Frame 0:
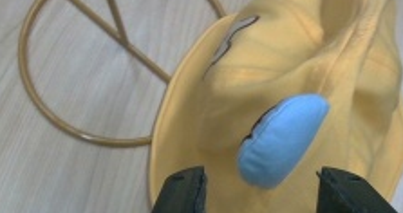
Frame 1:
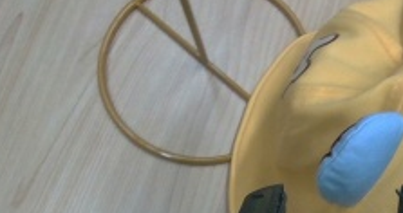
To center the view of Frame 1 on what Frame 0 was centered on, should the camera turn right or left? right
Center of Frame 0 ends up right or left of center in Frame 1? right
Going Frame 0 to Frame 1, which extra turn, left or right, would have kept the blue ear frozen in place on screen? right
